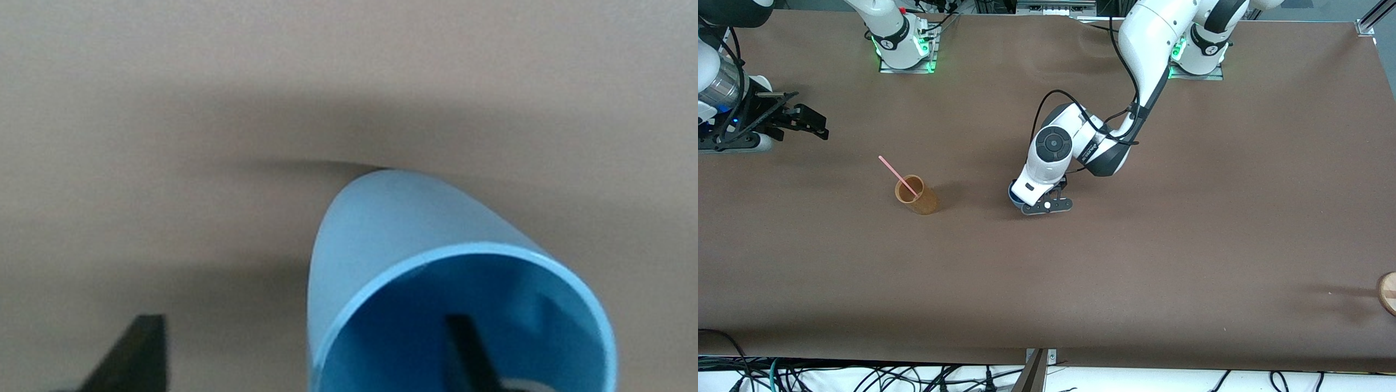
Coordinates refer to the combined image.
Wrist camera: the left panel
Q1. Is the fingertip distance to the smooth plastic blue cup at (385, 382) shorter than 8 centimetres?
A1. Yep.

